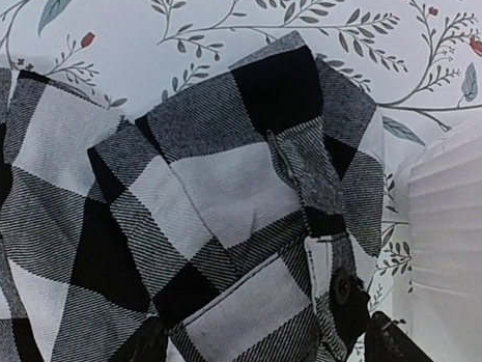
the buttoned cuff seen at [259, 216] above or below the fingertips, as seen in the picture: above
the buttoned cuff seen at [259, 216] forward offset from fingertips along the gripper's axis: 5 centimeters
